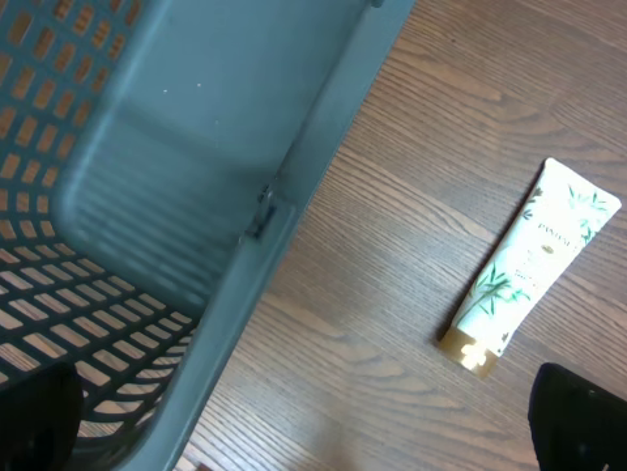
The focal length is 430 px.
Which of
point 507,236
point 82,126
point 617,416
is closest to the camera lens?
point 617,416

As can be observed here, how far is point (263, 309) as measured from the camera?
0.439 metres

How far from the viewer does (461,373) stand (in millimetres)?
420

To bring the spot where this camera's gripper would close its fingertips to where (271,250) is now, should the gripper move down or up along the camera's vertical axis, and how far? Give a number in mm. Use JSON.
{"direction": "up", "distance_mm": 29}

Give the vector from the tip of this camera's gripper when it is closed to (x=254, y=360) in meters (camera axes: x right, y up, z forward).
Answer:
(-0.058, -0.096, 0.343)

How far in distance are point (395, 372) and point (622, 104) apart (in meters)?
0.341

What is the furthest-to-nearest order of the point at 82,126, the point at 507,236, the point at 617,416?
the point at 82,126, the point at 507,236, the point at 617,416

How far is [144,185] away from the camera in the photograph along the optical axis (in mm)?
452

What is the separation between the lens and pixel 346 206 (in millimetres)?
435

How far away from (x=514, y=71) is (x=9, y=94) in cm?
46.2

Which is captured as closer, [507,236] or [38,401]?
[38,401]

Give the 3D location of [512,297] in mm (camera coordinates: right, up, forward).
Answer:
(178, -56, 385)

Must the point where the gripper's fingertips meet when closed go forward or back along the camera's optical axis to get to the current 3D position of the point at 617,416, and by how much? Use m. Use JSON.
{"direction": "back", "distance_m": 0.024}

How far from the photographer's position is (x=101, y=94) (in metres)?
0.443

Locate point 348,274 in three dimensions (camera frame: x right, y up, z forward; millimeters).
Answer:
(35, -39, 433)

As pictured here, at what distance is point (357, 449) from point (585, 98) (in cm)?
41.3

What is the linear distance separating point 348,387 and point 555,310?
0.707 feet

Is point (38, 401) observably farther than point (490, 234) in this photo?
No

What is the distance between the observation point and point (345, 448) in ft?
1.402

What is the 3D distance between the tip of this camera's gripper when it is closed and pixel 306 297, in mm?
342

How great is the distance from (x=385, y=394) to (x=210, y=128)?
1.075 feet

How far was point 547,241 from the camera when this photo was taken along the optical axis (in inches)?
15.43

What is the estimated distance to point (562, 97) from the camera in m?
0.421

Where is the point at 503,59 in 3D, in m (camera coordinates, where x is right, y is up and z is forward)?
(0.189, 0.175, 0.427)

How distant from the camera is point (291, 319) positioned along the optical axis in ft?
1.431

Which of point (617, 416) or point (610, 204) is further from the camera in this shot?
point (610, 204)

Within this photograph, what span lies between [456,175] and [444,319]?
0.143 m
